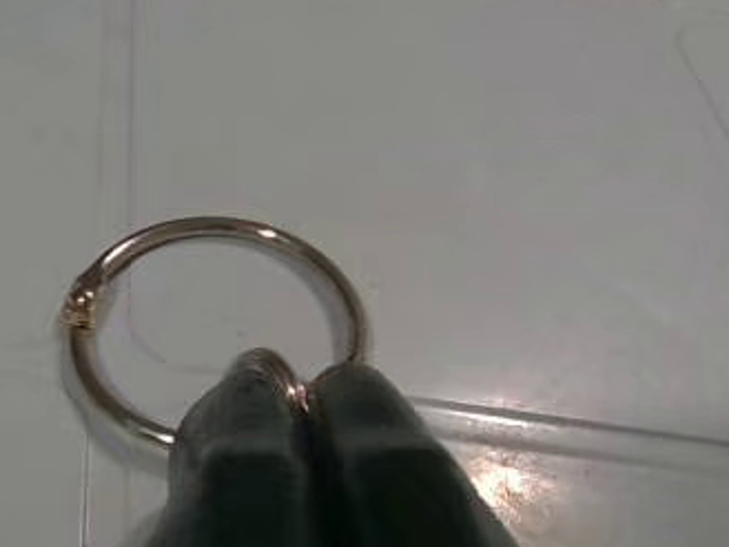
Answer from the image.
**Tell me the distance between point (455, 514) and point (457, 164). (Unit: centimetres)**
9.6

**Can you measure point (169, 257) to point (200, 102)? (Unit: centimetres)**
3.6

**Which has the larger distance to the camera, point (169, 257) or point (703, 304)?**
point (703, 304)

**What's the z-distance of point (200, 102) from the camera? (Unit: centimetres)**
15.2

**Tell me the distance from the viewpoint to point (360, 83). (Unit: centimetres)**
16.7

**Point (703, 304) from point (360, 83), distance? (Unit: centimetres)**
6.9

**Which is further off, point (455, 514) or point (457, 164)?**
point (457, 164)

